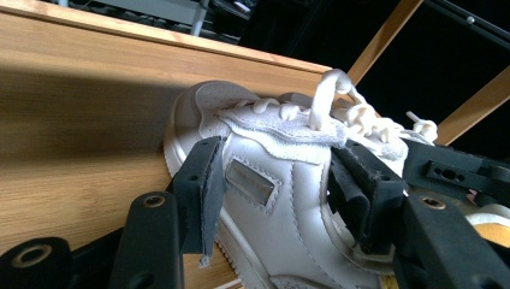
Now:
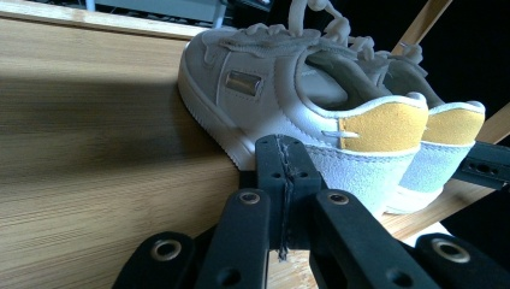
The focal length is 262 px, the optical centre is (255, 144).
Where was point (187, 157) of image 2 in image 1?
[140, 152]
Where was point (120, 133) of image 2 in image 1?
[75, 125]
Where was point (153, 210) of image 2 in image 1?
[100, 199]
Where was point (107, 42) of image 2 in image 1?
[70, 37]
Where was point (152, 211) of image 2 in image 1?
[98, 200]
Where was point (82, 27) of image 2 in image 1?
[44, 19]
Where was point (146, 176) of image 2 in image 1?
[96, 167]
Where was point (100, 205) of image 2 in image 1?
[46, 192]
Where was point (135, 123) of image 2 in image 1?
[91, 117]
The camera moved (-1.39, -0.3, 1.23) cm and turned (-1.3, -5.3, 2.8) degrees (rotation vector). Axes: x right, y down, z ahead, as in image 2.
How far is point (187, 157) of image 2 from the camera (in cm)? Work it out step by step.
In image 1: (140, 152)
Lens distortion: small
Without the rotation = (140, 152) rotated by (1.3, 5.3, -2.8) degrees = (168, 151)
Shift in x = 168 - 187 = -19 px
Pixels from centre = 168 - 255 = -87 px
Depth = (focal length * move right - pixels from centre * move ahead) / shift = (262 * (-1.39) - (-87) * 1.23) / (-19) = (-364.18 - (-107.01)) / (-19) = -257.17 / (-19) = 13.5 cm
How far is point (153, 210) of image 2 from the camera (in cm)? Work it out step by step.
In image 1: (100, 199)
Lens distortion: small
Without the rotation = (100, 199) rotated by (1.3, 5.3, -2.8) degrees = (134, 197)
Shift in x = 134 - 153 = -19 px
Pixels from centre = 134 - 255 = -121 px
Depth = (focal length * move right - pixels from centre * move ahead) / shift = (262 * (-1.39) - (-121) * 1.23) / (-19) = (-364.18 - (-148.83)) / (-19) = -215.35 / (-19) = 11.3 cm
